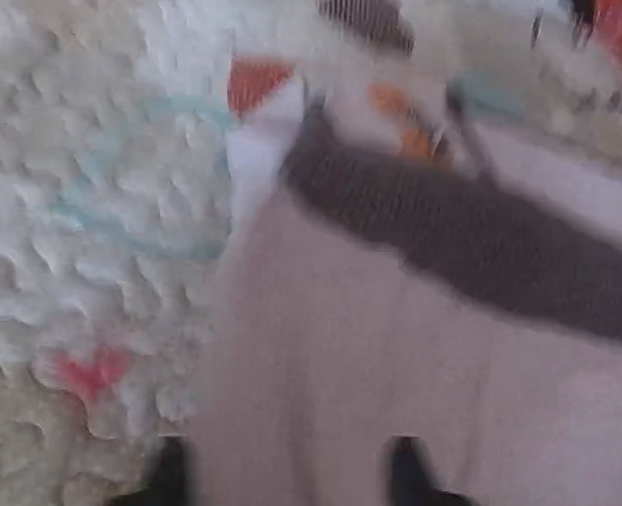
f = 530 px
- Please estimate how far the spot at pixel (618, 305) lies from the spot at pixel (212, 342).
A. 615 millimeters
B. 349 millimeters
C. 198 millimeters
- C
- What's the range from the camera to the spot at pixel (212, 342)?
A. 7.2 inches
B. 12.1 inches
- A
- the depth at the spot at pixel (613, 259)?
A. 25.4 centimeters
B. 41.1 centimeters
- A
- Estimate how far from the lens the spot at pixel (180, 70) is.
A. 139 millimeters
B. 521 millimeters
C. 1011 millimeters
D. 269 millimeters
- D
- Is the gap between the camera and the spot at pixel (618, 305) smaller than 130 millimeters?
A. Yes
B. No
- B
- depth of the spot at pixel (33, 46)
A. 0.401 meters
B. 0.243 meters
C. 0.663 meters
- B
